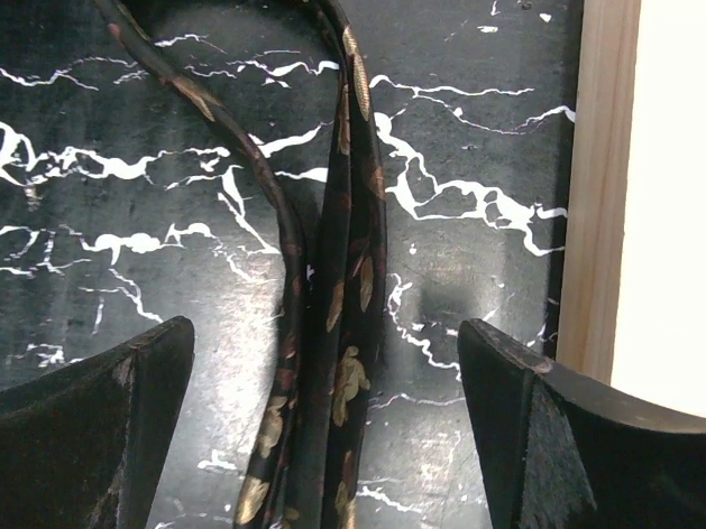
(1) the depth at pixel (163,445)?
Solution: approximately 12.5cm
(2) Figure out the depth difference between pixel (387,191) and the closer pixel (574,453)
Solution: approximately 13.0cm
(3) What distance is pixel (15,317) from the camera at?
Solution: approximately 21.5cm
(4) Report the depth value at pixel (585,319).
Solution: approximately 17.4cm
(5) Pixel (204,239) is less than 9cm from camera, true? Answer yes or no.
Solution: no
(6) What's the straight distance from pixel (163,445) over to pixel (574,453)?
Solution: approximately 9.9cm
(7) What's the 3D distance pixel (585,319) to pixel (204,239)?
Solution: approximately 15.5cm
